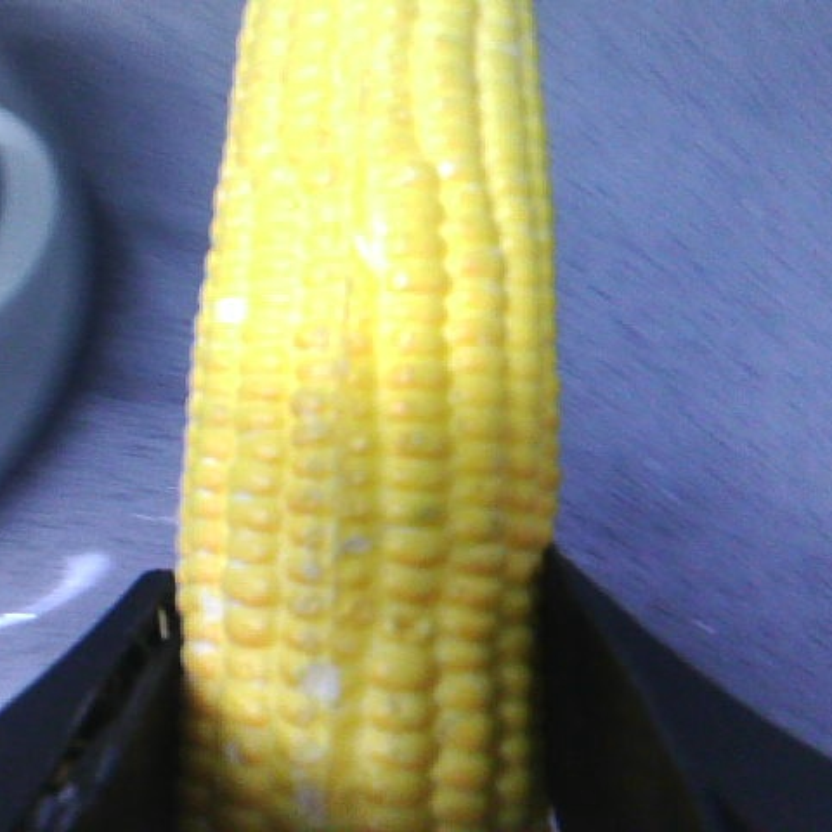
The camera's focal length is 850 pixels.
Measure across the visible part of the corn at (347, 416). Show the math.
Physical size ≈ 4.6 cm
Opposite edges: (189, 416), (557, 416)
Apparent size = 557 - 189 = 368 px
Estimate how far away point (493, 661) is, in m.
0.089
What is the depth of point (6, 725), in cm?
7.6
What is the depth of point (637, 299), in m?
0.334
